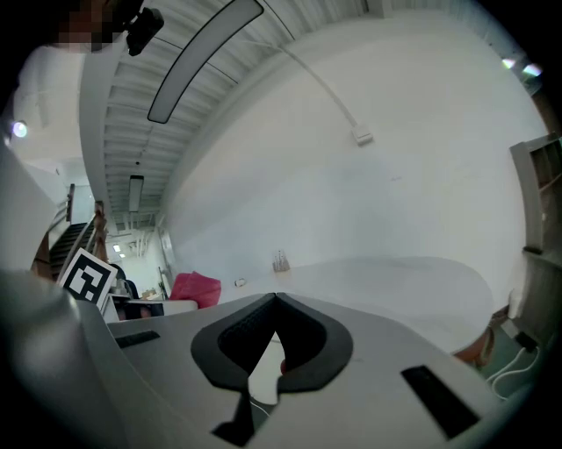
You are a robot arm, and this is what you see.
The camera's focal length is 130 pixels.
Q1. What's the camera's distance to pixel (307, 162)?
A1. 69.0 cm

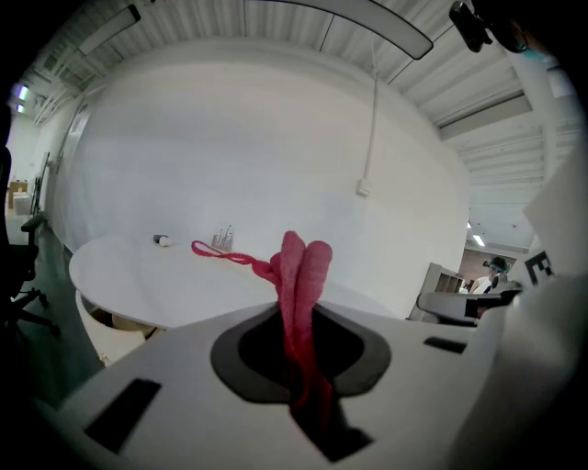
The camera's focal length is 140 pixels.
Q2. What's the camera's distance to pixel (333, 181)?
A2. 74.9 cm

